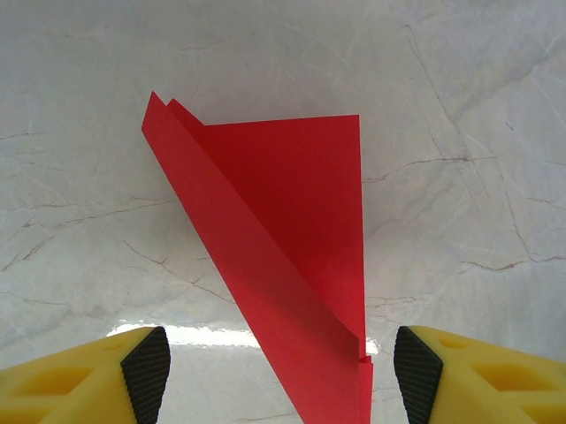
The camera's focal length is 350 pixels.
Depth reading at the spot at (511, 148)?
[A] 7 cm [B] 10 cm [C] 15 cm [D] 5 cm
C
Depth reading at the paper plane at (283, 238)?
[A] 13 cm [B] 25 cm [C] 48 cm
A
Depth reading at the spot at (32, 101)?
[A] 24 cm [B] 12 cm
B
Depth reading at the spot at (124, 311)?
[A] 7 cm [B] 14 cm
B
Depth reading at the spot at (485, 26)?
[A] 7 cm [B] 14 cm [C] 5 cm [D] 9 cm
B
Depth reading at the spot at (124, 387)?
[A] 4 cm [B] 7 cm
B
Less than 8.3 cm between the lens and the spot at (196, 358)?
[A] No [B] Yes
A
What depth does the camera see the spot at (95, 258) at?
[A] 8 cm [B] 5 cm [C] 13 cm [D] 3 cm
C
